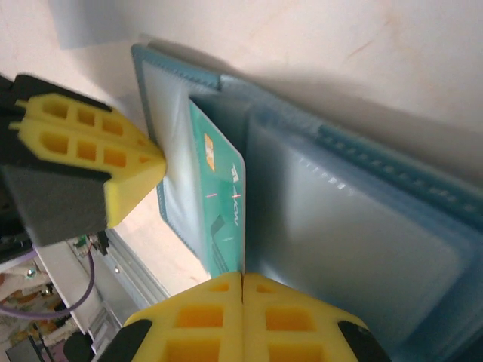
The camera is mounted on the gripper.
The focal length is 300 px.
how far till the fingertips are even with the teal credit card
0.7 in.
Say the move that gets the fingers lined up with the teal credit card.
Left: 0.3 in, up: 1.4 in.
